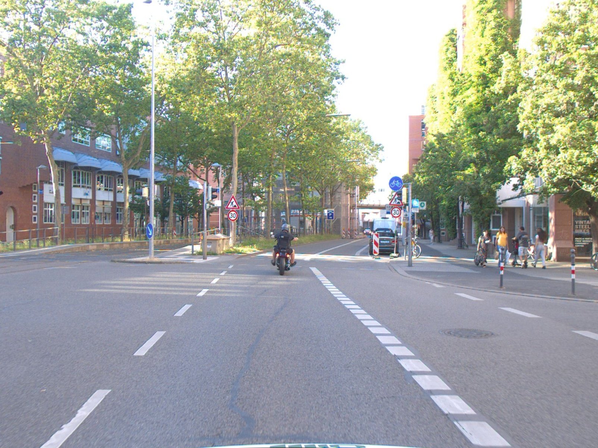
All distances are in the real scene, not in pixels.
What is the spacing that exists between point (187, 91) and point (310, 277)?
18.2m

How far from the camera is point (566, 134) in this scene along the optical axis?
66.4ft

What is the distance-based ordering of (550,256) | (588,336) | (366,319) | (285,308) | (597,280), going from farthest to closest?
(550,256) → (597,280) → (285,308) → (366,319) → (588,336)

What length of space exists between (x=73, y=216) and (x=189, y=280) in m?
54.9

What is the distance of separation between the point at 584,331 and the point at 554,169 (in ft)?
47.8

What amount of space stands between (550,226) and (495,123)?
5.76 metres

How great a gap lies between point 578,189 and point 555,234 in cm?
418

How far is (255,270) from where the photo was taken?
2075cm

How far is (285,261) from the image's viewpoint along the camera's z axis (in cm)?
1852

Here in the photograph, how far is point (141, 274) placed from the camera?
17862mm

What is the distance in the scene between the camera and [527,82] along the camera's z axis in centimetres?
2570

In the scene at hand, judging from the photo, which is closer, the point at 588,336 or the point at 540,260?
the point at 588,336

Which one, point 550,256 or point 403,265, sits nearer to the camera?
point 403,265

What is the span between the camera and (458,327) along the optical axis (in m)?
8.86

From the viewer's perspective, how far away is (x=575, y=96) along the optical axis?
2302cm

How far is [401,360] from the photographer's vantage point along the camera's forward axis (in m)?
6.69

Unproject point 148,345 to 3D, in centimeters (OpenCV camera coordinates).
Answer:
(-184, 141, 730)

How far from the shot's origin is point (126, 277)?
55.2 ft

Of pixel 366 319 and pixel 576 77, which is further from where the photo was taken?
pixel 576 77

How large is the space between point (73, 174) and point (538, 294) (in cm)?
6079

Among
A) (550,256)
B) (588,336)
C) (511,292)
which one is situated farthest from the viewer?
(550,256)

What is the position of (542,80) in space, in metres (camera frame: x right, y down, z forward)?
(9.56, -5.36, 23.85)

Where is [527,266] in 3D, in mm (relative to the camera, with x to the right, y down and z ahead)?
(9605, 1698, 25620)
